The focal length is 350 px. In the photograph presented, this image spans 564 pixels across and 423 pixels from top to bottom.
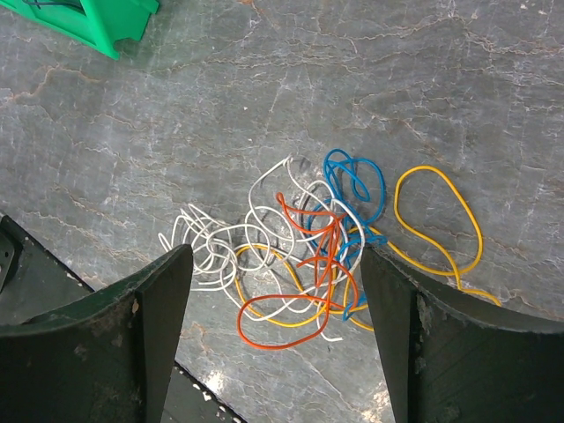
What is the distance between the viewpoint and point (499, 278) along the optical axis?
8.12 inches

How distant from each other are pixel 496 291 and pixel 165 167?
266 millimetres

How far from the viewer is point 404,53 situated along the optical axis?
0.229m

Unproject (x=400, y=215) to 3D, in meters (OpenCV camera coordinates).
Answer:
(0.080, 0.002, 0.228)

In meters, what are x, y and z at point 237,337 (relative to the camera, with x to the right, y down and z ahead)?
(-0.034, 0.099, 0.272)

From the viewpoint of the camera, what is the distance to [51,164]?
359mm

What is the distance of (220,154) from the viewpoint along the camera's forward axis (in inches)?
11.07

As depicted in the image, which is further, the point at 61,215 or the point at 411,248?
the point at 61,215

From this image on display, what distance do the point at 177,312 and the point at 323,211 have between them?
14.4 cm

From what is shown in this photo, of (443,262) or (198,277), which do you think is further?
(198,277)

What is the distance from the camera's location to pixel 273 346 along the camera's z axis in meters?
0.260

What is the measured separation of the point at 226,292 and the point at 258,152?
112 millimetres

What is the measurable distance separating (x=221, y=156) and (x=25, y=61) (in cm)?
28.4

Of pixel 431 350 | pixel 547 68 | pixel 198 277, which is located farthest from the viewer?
pixel 198 277

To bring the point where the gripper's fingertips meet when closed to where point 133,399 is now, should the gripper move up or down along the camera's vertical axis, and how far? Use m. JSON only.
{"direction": "down", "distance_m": 0.031}

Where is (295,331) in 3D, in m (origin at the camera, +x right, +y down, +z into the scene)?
(0.011, 0.088, 0.254)

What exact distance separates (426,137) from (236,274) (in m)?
0.170

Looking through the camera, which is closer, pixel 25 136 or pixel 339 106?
pixel 339 106

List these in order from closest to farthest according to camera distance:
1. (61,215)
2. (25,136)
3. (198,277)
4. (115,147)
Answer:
(198,277)
(115,147)
(61,215)
(25,136)

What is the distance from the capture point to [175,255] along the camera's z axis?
0.129 metres

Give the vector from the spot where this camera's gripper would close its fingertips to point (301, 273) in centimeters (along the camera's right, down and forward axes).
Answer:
(1.8, 2.7, 10.3)

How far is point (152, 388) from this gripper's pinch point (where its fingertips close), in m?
0.069

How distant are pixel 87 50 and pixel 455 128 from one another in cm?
34.7

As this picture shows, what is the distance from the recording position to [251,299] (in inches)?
9.95

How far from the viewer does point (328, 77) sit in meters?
0.249

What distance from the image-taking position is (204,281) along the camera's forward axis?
11.20 inches

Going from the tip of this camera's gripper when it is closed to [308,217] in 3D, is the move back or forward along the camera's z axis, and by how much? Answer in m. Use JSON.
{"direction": "forward", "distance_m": 0.099}
